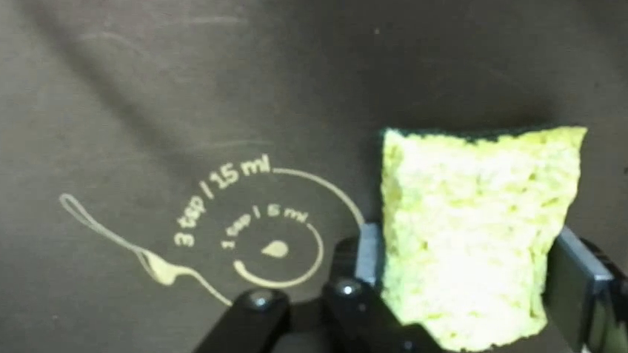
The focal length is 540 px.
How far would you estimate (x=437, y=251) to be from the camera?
0.139 meters

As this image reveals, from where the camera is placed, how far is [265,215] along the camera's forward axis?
0.164 metres

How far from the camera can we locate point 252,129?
0.494 feet

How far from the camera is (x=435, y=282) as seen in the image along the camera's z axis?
14.2cm

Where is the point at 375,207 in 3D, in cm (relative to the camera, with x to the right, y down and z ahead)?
(1.8, 0.9, 16.0)

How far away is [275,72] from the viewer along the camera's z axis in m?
0.143

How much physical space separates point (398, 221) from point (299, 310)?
0.035 metres

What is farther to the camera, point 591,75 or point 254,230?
point 254,230

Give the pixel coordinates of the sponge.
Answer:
(475, 223)

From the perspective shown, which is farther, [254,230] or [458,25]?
[254,230]

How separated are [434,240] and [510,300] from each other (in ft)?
0.098

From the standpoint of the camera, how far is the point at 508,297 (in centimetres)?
14.5

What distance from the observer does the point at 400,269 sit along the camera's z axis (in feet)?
0.466

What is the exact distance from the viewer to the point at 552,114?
0.143m

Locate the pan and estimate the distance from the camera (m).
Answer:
[201,76], 0.144 m

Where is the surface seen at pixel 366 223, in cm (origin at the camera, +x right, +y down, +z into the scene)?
(1.6, 1.4, 16.0)

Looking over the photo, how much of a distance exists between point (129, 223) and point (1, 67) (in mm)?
53

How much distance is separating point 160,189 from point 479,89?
0.309ft

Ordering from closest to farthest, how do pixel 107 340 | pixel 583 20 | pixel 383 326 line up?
pixel 383 326
pixel 583 20
pixel 107 340
